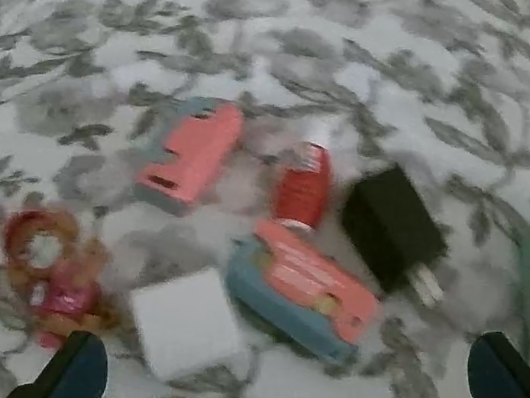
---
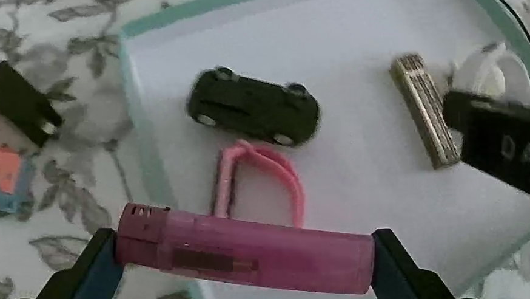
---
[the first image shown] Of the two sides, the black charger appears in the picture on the right.
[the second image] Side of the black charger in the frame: left.
